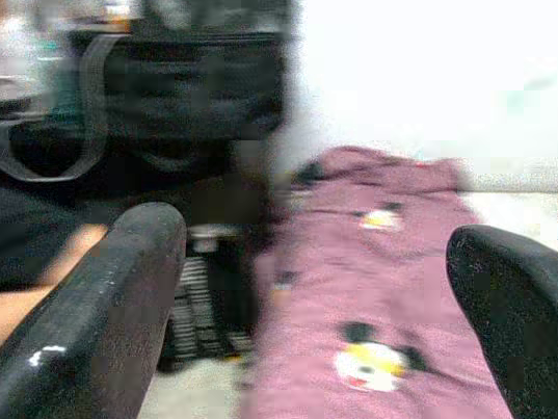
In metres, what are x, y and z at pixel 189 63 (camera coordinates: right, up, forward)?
(-0.182, 0.297, 0.861)

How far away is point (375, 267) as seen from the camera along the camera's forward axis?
82.0 cm

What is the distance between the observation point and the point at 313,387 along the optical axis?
0.575 meters

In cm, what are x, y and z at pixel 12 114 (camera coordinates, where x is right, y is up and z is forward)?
(-64.1, 22.8, 103.3)

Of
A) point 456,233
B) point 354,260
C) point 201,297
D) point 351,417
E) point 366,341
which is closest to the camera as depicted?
point 456,233

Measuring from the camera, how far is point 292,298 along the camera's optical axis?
774mm

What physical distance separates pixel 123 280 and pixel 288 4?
1.198m

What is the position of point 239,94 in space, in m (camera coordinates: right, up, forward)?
(-0.082, 0.241, 0.879)

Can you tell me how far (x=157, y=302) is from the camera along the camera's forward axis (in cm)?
8.5

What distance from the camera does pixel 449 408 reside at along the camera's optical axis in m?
0.518

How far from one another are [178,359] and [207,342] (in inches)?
3.60

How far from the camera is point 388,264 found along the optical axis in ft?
2.713

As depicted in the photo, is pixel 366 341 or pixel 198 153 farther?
pixel 198 153

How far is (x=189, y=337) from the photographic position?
1.129 metres

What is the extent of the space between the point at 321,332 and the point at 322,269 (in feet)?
0.578

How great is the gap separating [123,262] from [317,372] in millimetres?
577

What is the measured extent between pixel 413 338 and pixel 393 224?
1.251 feet

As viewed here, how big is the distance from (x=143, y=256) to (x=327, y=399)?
54.1 centimetres

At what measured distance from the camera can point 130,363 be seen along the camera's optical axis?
0.237 ft

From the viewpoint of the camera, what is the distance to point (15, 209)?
747 millimetres

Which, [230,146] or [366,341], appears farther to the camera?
[230,146]

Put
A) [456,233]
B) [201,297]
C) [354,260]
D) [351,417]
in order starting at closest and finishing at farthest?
1. [456,233]
2. [351,417]
3. [354,260]
4. [201,297]

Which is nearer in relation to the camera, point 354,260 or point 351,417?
point 351,417
